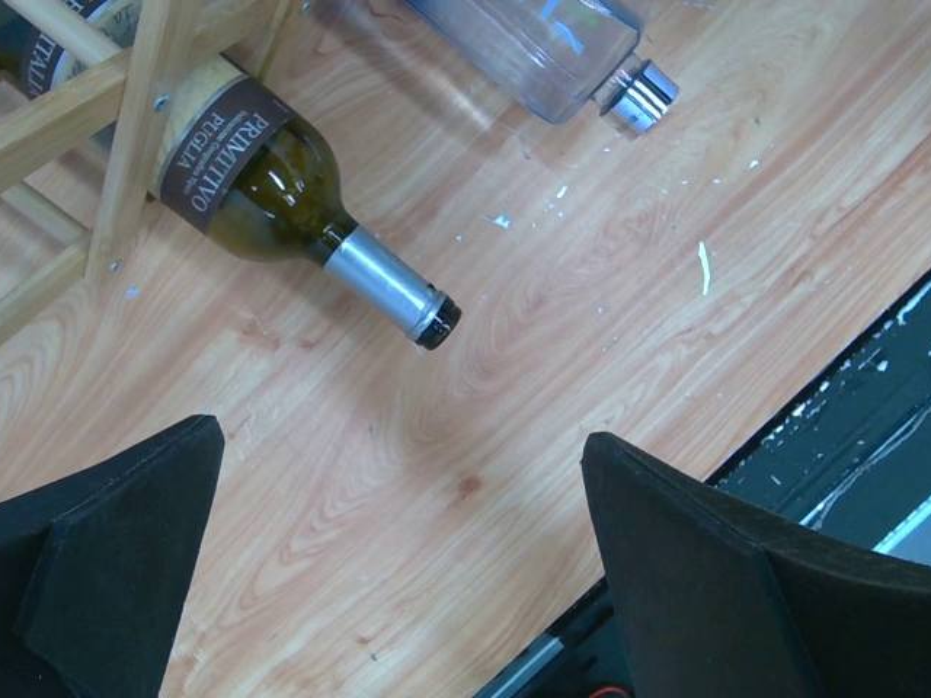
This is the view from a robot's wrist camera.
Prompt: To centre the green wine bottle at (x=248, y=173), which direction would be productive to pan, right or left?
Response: Left

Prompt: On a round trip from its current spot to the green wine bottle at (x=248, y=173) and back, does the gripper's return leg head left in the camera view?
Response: No

